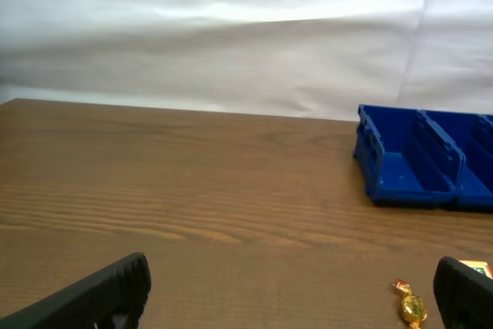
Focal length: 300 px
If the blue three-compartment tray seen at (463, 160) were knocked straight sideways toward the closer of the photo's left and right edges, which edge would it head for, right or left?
right
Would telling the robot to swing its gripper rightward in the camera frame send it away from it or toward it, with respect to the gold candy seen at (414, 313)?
toward it
